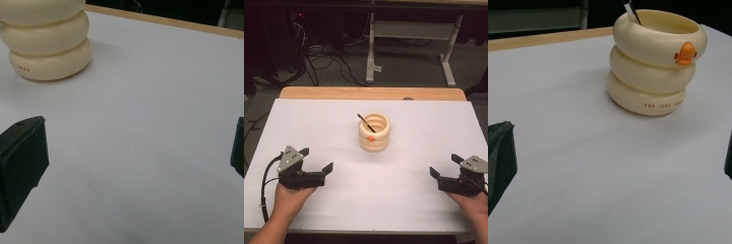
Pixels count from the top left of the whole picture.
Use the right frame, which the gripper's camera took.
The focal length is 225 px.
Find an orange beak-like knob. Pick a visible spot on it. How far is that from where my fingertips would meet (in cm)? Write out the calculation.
Where the fingertips would meet: at (617, 135), depth ≈ 11.4 cm
Orange beak-like knob: at (686, 54), depth ≈ 21.3 cm
Ahead = object depth − fingertip depth = 21.3 − 11.4 = 9.9 cm
Right of the fingertips ≈ 7.3 cm
Down from the fingertips ≈ -7.0 cm
Straight-line distance = √(ahead² + right² + down²) = √(9.9² + 7.3² + (-7.0)²) = 14.2 cm
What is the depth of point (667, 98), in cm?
25.4
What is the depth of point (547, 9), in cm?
159.2
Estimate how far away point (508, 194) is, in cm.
17.8
